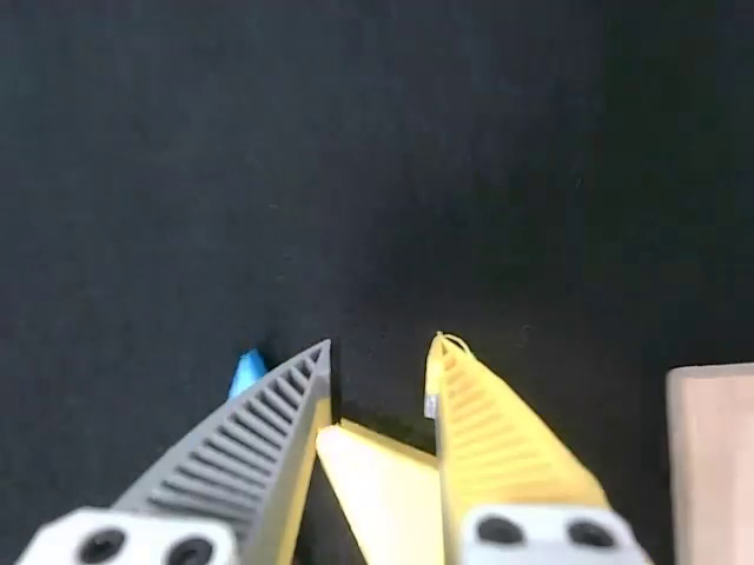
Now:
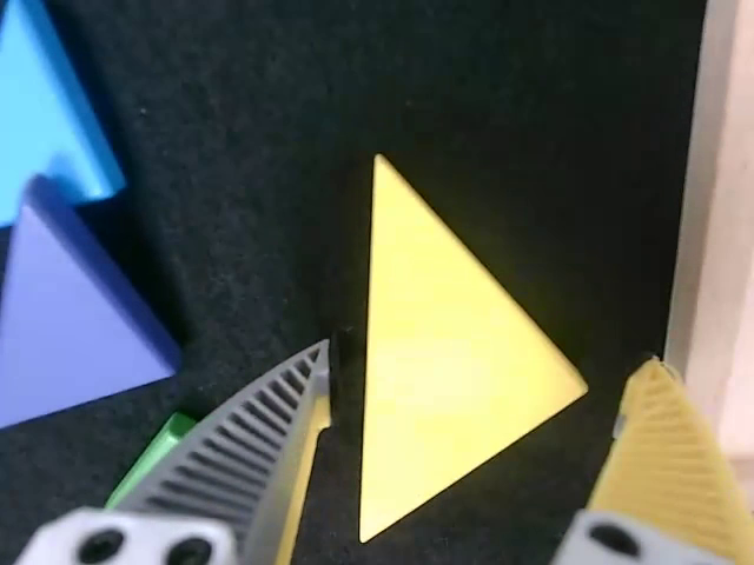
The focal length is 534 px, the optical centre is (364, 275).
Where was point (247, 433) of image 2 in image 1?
on the gripper
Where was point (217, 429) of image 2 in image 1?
on the gripper
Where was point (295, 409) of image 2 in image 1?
on the gripper
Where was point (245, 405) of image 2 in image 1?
on the gripper
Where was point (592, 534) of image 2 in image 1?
on the gripper
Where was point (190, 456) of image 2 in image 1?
on the gripper
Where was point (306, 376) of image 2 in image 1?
on the gripper
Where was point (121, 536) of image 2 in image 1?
on the gripper
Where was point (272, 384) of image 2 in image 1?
on the gripper
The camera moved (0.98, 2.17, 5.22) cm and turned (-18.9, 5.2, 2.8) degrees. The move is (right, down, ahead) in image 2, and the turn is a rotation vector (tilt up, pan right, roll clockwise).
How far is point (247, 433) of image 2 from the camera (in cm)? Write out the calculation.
Match in image 1: it moves with the camera, so can't triangulate
Depth: about 9.4 cm
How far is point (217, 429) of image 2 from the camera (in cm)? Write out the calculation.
Match in image 1: it moves with the camera, so can't triangulate
Depth: about 9.5 cm
